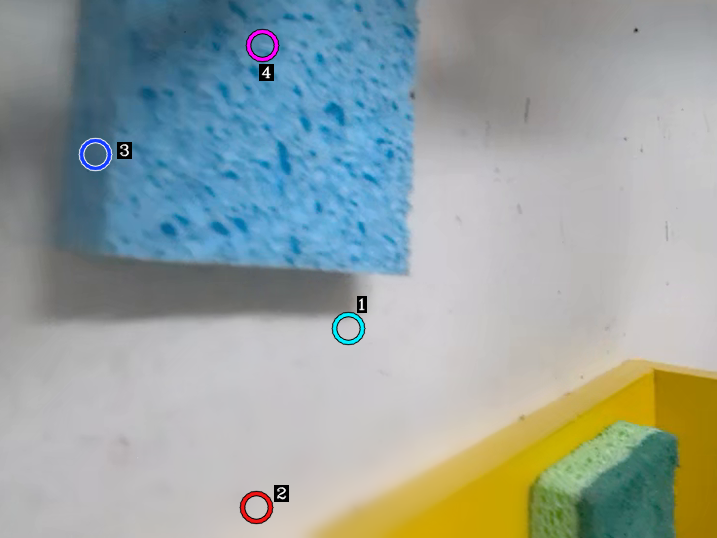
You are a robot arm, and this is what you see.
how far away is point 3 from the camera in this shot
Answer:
approx. 0.093 m
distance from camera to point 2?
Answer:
approx. 0.135 m
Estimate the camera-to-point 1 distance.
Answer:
approx. 0.155 m
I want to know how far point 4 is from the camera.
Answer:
approx. 0.110 m
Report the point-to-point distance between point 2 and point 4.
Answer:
approx. 0.083 m
